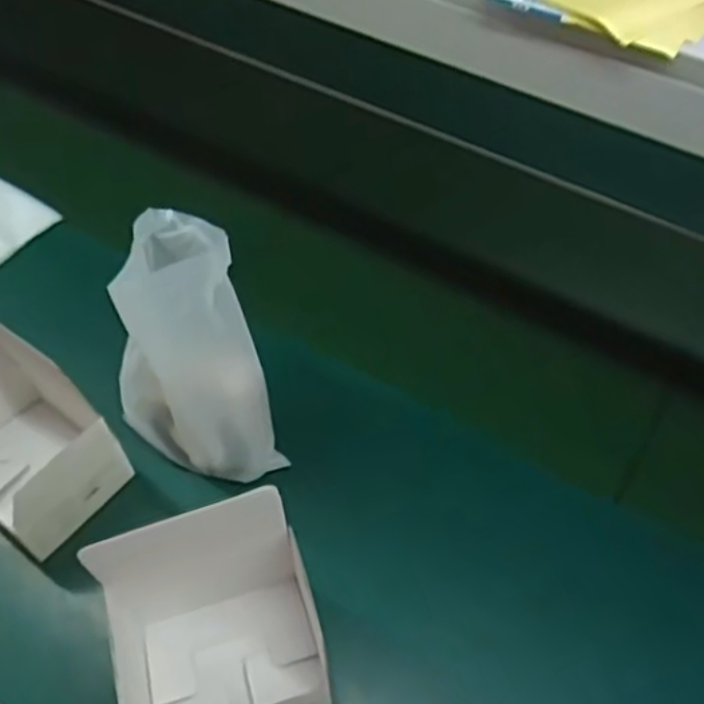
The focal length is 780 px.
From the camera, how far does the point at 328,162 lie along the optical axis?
1095 mm

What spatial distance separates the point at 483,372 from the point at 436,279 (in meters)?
0.15

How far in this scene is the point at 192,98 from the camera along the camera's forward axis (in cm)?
114.8

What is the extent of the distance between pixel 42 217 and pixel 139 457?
37.3cm

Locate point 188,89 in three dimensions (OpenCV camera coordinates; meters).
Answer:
(-0.237, -0.381, 1.146)

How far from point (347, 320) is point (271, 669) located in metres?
0.61

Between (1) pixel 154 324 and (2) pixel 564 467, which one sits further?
(2) pixel 564 467

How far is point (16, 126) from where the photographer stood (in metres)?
1.18

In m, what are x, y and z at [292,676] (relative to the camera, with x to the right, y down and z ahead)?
(-0.049, 0.269, 0.642)

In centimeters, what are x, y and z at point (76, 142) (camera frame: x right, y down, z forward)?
(-41.1, -31.3, 118.8)

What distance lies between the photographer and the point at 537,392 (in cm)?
106.9

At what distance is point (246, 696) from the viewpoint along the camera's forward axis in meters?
0.64

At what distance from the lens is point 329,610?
71.3 centimetres

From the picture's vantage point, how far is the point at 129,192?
1.18m

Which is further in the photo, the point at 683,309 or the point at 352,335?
the point at 352,335

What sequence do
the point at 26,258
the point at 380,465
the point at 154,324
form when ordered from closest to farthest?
the point at 154,324, the point at 380,465, the point at 26,258

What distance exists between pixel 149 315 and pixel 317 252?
567mm

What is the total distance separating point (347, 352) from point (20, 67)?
63.0cm

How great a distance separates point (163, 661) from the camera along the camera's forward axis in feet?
2.18

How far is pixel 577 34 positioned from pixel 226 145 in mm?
774

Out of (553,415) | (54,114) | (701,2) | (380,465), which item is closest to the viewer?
(701,2)

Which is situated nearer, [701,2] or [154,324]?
[701,2]

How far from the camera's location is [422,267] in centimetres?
110.3
